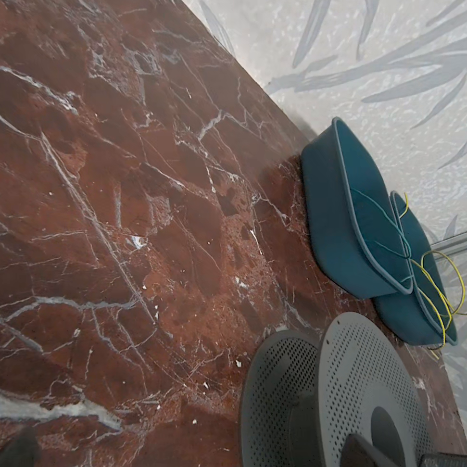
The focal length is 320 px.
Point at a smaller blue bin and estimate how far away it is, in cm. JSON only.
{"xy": [356, 239], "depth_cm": 37.3}
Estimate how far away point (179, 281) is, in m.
0.254
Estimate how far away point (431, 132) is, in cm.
58.8
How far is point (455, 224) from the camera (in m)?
0.765
